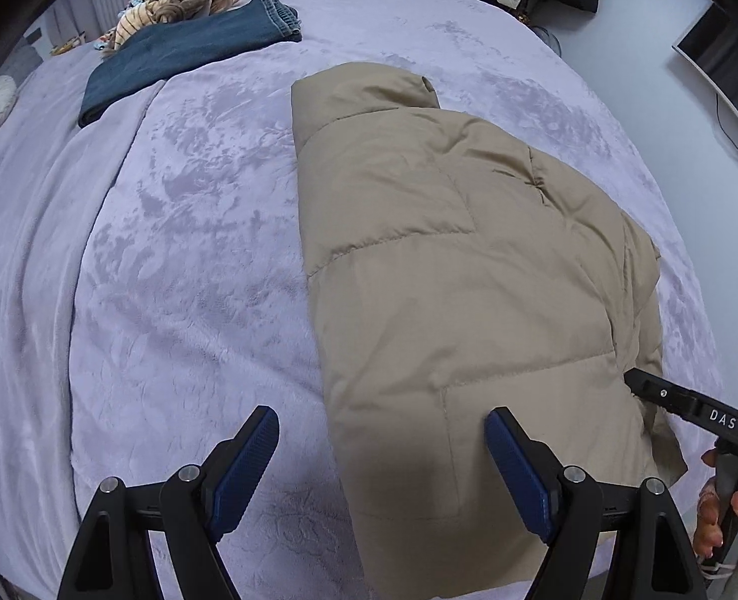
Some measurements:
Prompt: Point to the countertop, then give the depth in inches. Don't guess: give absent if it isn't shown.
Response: absent

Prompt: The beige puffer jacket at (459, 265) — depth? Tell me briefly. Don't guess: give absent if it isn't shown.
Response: The beige puffer jacket at (459, 265) sits about 5.7in away.

